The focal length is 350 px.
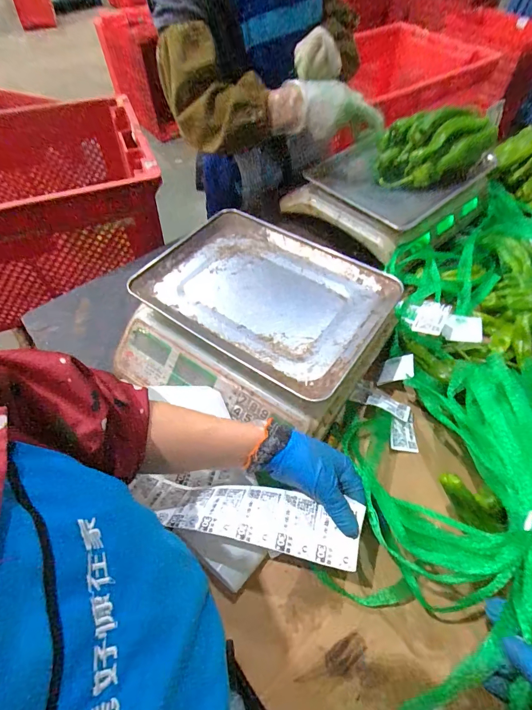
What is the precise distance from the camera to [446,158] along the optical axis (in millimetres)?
646

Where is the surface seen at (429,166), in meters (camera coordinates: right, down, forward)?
(0.300, -0.345, 0.648)

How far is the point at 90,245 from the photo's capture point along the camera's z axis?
767 mm

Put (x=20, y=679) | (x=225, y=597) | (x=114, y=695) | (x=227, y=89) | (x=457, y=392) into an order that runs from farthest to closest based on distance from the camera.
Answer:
(x=227, y=89), (x=457, y=392), (x=225, y=597), (x=114, y=695), (x=20, y=679)

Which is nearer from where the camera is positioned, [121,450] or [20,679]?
[20,679]

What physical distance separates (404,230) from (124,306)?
20.29 inches

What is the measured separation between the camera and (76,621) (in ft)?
0.559

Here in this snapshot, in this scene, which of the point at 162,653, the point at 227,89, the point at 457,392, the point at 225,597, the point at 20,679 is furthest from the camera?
the point at 227,89

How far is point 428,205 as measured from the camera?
632 millimetres

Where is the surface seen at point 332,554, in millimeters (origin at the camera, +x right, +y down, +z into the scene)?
(66, 198, 351)

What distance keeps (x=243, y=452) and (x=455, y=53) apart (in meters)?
1.555

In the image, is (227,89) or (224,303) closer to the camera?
(224,303)

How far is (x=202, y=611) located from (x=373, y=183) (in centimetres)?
71.4

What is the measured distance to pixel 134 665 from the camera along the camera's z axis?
18.7 cm

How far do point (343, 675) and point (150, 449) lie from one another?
298mm

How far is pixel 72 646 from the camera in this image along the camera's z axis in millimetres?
163

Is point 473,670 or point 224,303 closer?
point 473,670

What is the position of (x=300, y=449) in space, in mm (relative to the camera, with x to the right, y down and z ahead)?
(35, 97, 363)

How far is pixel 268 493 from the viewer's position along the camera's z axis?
0.392m

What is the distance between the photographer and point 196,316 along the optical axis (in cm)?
48.2

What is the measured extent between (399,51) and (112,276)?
125.9cm

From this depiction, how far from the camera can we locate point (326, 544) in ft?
1.176
